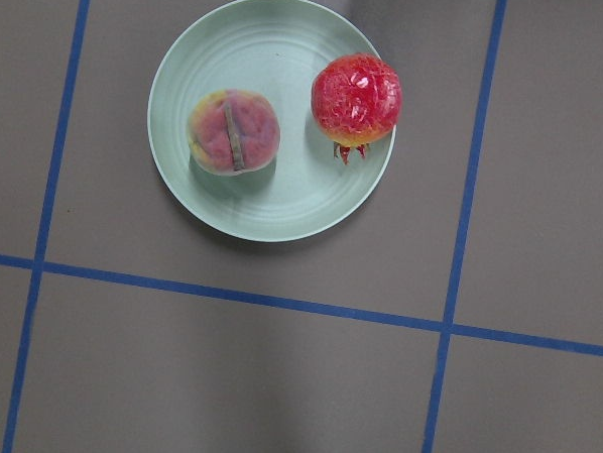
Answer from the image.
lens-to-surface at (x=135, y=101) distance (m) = 0.460
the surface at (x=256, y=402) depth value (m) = 0.456
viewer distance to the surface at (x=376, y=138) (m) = 0.411
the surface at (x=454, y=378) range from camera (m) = 0.457
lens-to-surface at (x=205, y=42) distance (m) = 0.443
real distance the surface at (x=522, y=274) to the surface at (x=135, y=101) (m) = 0.419
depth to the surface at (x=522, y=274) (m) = 0.458
